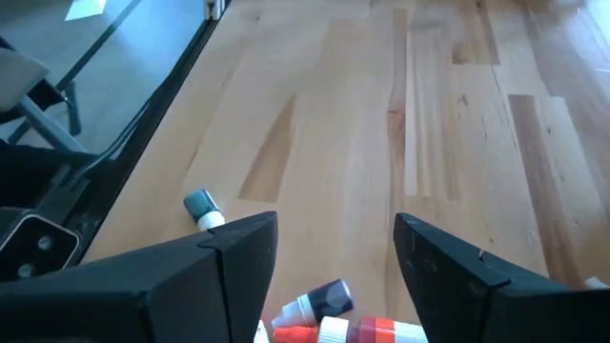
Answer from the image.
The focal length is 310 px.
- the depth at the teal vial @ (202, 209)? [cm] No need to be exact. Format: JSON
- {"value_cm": 22}
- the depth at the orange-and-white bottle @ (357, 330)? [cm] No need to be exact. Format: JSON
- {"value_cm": 16}
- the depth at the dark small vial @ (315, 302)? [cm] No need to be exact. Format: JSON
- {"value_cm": 18}
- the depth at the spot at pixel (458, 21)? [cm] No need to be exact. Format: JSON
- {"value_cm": 34}
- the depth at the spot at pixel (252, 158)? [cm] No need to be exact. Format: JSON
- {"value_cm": 26}
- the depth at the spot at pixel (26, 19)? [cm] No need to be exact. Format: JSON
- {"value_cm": 207}
